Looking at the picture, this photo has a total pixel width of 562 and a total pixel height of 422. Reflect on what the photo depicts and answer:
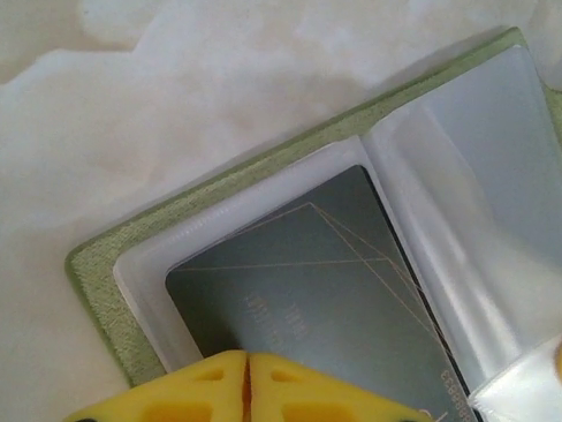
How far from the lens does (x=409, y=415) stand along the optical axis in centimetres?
6.7

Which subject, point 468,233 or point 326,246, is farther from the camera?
point 468,233

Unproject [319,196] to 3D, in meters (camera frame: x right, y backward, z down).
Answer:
(0.009, -0.112, -0.004)

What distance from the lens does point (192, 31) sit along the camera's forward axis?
102 mm

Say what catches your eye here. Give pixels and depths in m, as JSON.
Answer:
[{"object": "dark grey credit card", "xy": [320, 287], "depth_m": 0.111}]

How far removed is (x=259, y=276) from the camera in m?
0.104

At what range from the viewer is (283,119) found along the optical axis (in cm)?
11.3

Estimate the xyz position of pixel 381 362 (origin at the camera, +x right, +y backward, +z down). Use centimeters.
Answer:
(2.6, -11.8, 3.9)

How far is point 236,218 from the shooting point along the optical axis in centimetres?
10.3

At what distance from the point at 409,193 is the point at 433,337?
40mm

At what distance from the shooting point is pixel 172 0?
100 millimetres

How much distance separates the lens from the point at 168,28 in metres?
0.100

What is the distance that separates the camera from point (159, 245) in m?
0.094

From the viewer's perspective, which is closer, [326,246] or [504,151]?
[326,246]

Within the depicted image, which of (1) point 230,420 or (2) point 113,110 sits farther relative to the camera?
(2) point 113,110

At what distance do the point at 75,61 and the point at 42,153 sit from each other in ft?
0.067

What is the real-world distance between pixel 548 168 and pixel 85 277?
0.490ft
